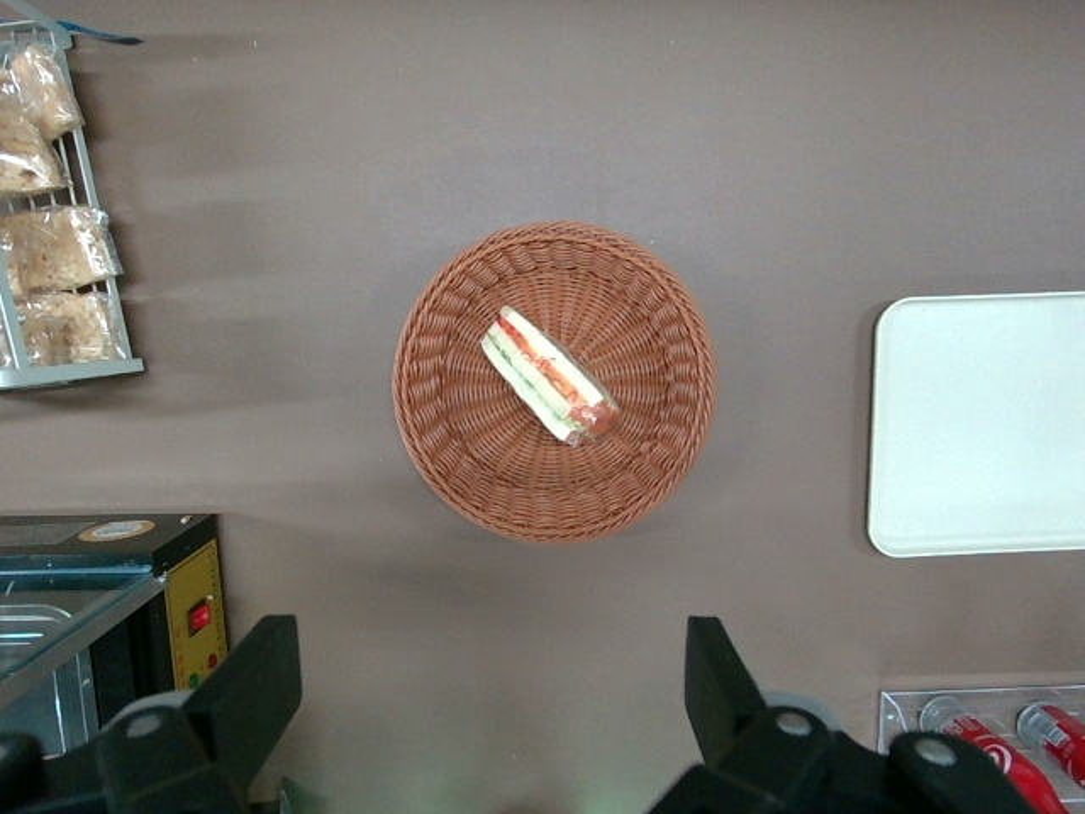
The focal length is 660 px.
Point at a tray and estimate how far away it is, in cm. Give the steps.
Pixel: (977, 423)
Endpoints: (976, 295), (976, 551)
Span in the image = 551 − 295 = 256 px
True span ≈ 25.2 cm
Distance from the camera = focal length × true span / span in the image = 660 × 25.2 / 256 = 65.0 cm
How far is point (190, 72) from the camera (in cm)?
57.1
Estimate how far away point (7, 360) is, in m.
0.461
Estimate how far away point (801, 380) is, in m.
0.626
